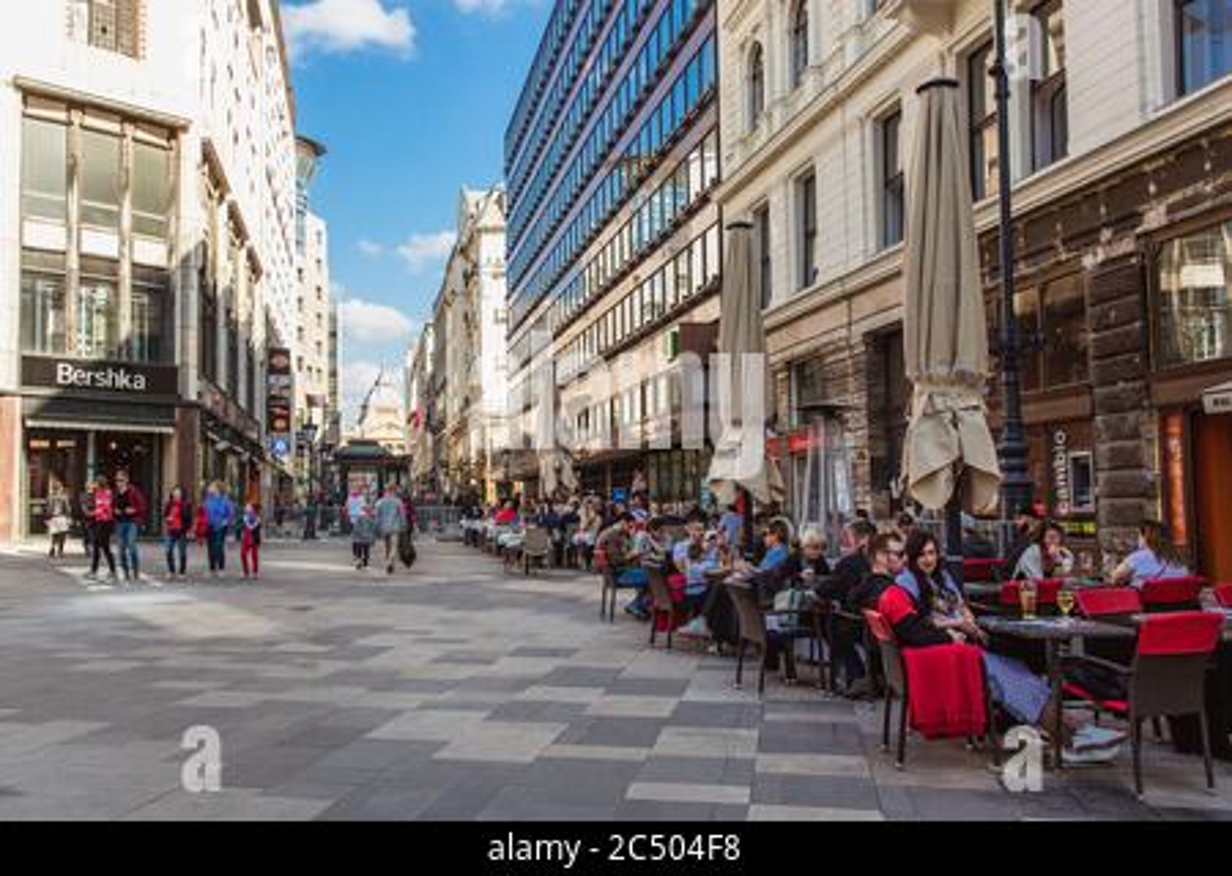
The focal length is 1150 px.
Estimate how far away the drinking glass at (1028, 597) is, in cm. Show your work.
Edges: (1027, 580), (1027, 619)
True size ≈ 27.6 cm
Apparent size = 619 - 580 = 39 px
Distance from the camera = focal length · true size / apparent size = 1150 · 27.6 / 39 = 813.8 cm
